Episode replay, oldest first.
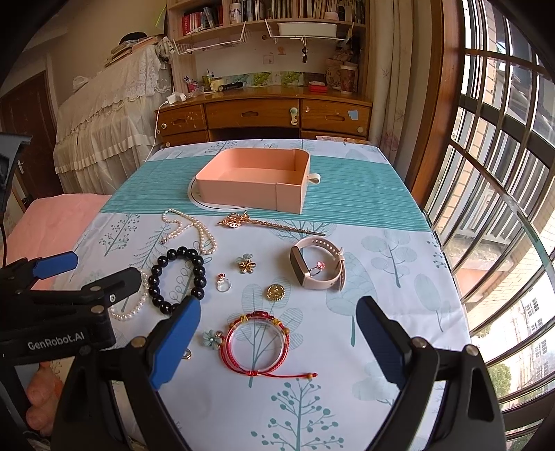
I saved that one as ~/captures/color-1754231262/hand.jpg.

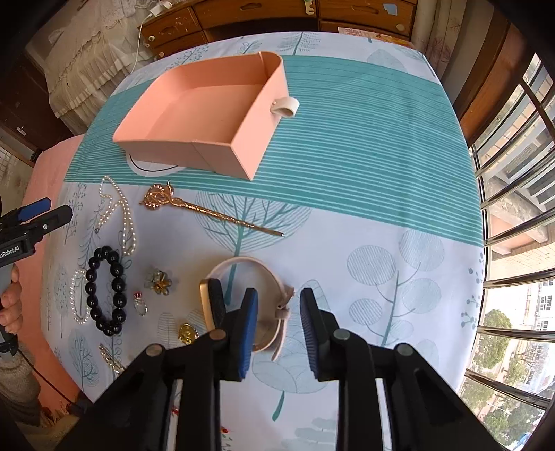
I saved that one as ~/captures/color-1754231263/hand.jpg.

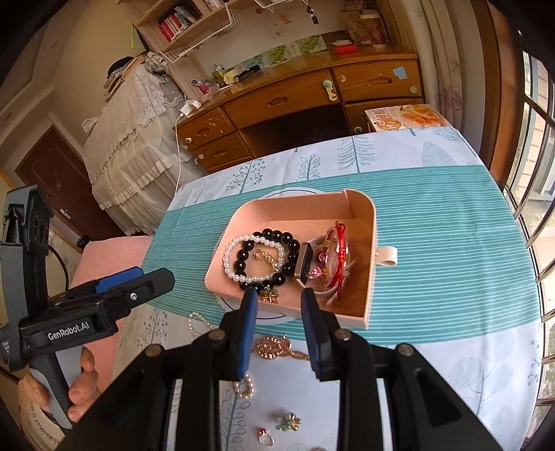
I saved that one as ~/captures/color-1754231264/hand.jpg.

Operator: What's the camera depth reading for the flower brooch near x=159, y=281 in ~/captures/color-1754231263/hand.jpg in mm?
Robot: 154
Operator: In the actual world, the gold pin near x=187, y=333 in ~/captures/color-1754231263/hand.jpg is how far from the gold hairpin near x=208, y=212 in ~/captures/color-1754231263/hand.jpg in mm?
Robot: 100
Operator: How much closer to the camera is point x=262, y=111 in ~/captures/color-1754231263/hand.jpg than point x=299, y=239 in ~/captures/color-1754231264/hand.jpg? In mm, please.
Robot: 121
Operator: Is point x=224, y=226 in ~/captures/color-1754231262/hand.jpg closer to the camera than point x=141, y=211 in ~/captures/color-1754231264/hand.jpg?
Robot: Yes.
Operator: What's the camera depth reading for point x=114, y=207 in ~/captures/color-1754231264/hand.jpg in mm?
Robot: 1640
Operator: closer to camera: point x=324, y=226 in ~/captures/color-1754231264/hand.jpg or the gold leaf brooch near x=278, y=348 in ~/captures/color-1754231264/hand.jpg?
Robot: gold leaf brooch near x=278, y=348 in ~/captures/color-1754231264/hand.jpg
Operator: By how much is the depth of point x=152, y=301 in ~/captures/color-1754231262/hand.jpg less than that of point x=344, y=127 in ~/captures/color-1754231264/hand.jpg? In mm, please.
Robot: 672
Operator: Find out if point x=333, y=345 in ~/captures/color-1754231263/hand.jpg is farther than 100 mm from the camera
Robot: No.
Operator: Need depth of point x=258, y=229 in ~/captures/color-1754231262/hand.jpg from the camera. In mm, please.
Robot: 294
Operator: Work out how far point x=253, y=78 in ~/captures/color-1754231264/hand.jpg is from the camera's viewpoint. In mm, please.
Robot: 827
